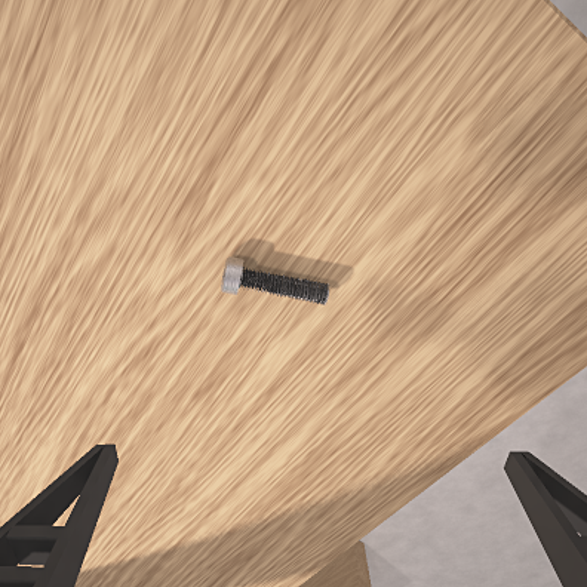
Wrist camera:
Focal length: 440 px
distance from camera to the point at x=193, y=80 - 18.6 centimetres.
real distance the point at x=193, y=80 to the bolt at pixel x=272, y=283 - 9.7 centimetres.
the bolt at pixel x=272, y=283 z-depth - 21.6 centimetres.
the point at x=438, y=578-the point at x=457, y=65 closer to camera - The point at x=457, y=65.
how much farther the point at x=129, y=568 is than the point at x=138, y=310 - 11.5 centimetres.
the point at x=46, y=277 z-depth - 22.7 centimetres.
